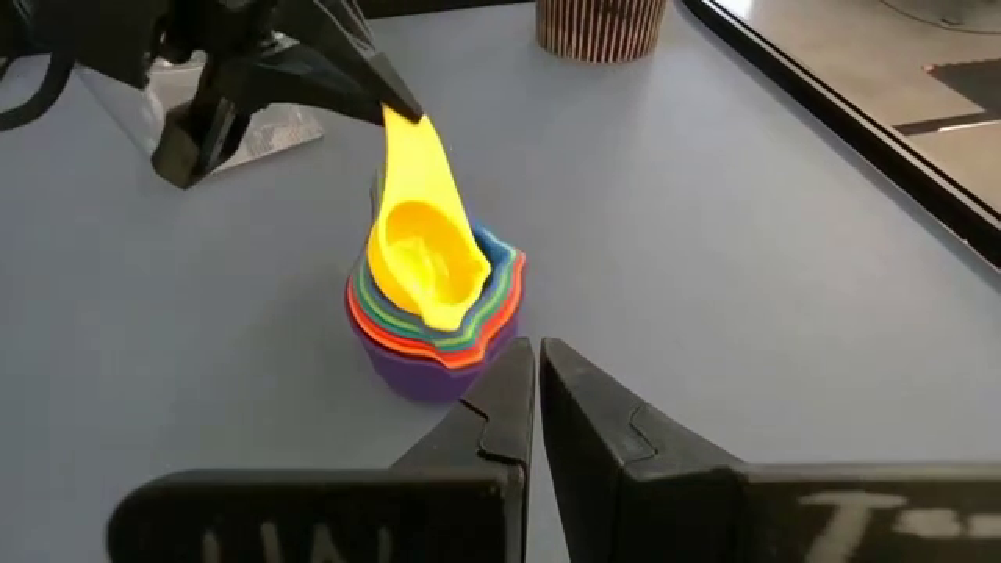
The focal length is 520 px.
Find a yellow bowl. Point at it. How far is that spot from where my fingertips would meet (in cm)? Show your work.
Where the fingertips would meet: at (544, 373), depth ≈ 10.9 cm
Yellow bowl: at (429, 265), depth ≈ 21.6 cm
Ahead = object depth - fingertip depth = 21.6 - 10.9 = 10.7 cm
Right of the fingertips ≈ -3.7 cm
Down from the fingertips ≈ -2.7 cm
Total distance = √(ahead² + right² + down²) = √(10.7² + (-3.7)² + (-2.7)²) = 11.6 cm
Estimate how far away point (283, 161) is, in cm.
38.9
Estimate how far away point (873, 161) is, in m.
0.376
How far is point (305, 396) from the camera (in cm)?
25.3
